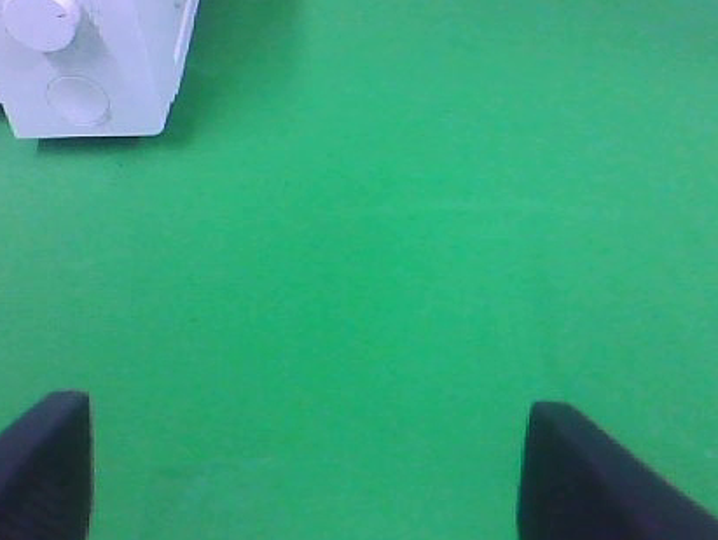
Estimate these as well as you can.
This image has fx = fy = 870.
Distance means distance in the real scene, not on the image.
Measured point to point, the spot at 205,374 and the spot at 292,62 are 25.6 centimetres apart.
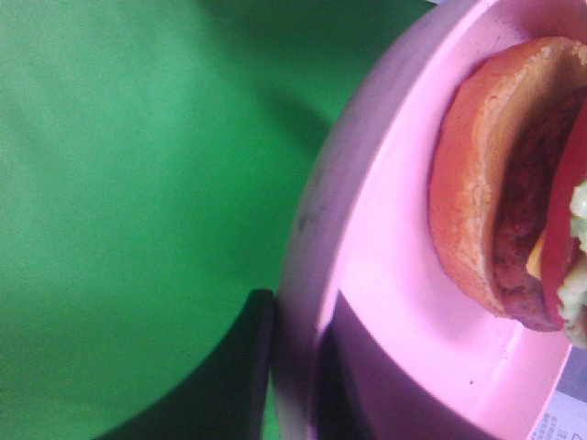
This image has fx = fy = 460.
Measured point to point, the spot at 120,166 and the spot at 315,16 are 14.8 centimetres apart.
